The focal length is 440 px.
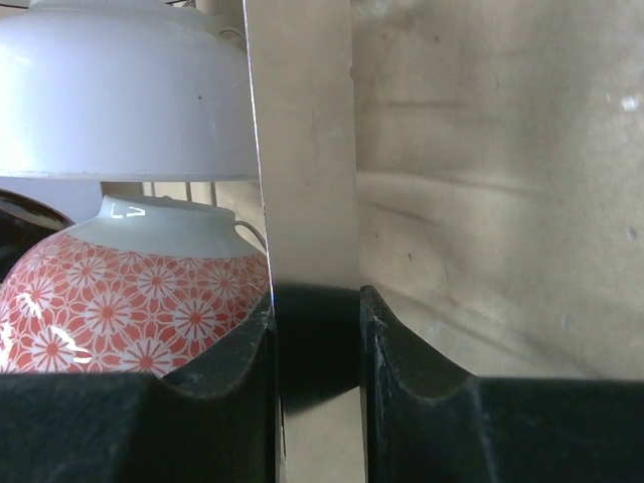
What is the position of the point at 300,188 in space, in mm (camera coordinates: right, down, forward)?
(-5, -12, 104)

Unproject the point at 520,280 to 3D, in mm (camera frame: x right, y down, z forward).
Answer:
(63, 12, 137)

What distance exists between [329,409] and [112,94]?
0.367 ft

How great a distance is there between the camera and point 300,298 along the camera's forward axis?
109 mm

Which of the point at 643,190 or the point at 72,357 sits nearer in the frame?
the point at 643,190

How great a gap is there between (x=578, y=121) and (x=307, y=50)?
0.074 m

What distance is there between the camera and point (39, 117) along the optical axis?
5.12 inches

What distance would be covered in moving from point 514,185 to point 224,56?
0.103 metres

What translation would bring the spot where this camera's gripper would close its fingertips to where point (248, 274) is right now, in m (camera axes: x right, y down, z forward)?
(-0.027, -0.006, 0.007)

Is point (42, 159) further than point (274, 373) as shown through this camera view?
Yes

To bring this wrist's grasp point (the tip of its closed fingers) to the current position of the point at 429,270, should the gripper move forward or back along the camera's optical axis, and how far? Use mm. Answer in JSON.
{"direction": "forward", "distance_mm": 20}

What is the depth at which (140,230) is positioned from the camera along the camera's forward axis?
0.157 metres

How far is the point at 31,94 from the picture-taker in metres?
0.131

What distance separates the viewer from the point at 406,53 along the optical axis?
16.1 cm

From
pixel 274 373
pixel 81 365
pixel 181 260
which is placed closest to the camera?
pixel 274 373

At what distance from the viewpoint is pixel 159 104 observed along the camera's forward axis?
13.6cm

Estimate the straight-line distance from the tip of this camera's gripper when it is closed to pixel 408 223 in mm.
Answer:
49

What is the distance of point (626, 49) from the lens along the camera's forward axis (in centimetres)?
10.3

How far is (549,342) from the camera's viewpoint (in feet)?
0.434

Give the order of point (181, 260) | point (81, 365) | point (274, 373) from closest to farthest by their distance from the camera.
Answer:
point (274, 373)
point (81, 365)
point (181, 260)

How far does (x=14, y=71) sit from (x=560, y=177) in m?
0.164

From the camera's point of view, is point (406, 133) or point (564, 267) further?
point (406, 133)

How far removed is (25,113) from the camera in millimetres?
130

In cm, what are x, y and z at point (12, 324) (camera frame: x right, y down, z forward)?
(-9.6, 2.6, 13.5)

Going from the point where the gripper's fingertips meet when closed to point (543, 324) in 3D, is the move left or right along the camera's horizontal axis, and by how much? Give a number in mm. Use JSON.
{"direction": "right", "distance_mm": 68}

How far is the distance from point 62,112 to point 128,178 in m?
0.027

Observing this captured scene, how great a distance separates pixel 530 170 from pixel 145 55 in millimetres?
123
